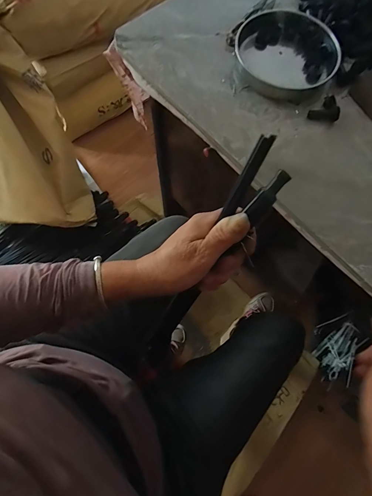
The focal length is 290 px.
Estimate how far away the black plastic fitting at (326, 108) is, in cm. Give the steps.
Edges: (307, 112), (340, 112)
True span ≈ 4.3 cm
Span in pixels = 340 − 307 = 33 px
Distance from the camera = focal length × true span ÷ span in pixels = 290 × 4.3 ÷ 33 = 37.8 cm
